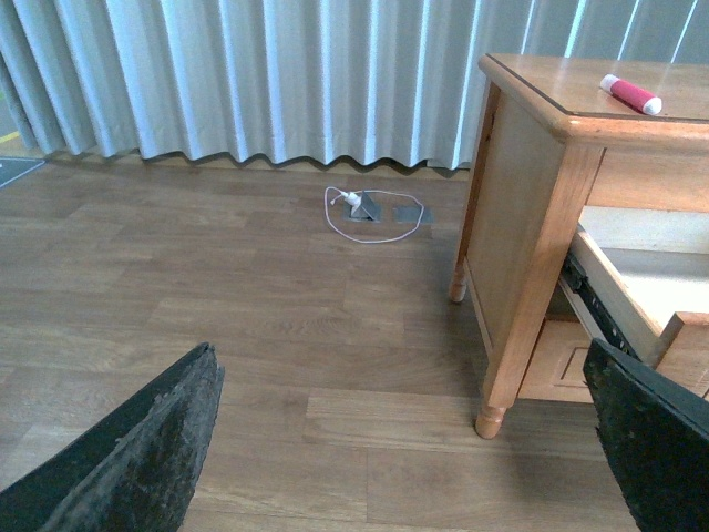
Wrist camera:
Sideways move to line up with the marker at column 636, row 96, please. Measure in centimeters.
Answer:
25.9 cm right
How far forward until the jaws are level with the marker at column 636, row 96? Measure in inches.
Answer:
about 14.3 in
